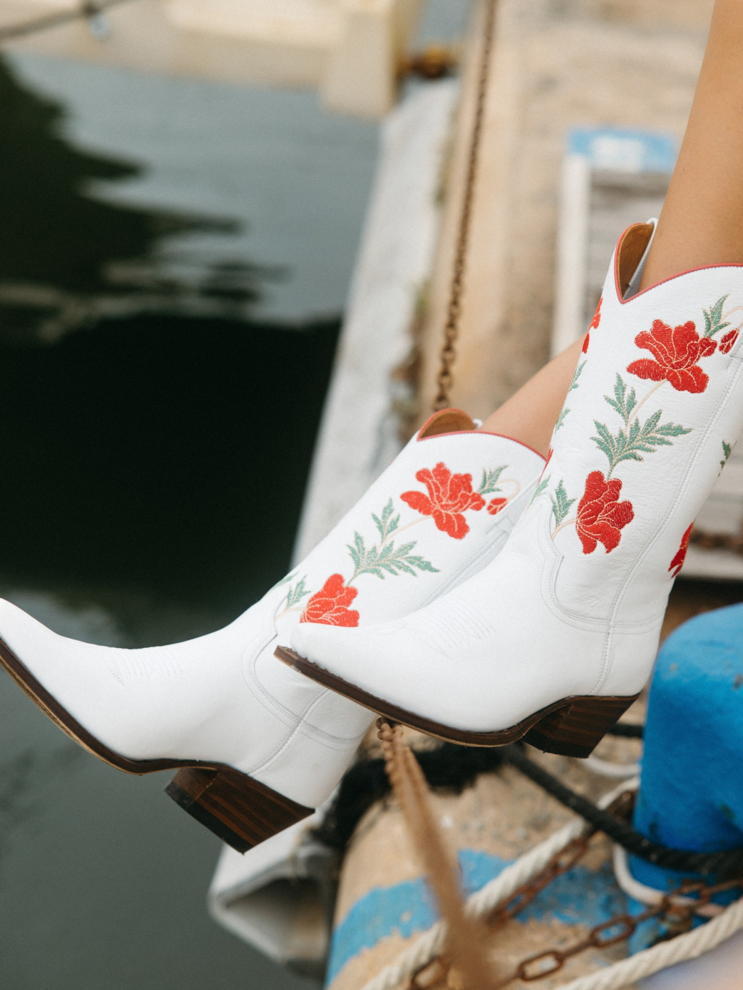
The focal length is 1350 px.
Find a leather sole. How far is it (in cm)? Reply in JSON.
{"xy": [535, 730], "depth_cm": 101.5}
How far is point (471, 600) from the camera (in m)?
0.97
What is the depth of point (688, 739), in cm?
112.4
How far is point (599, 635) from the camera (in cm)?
99.2
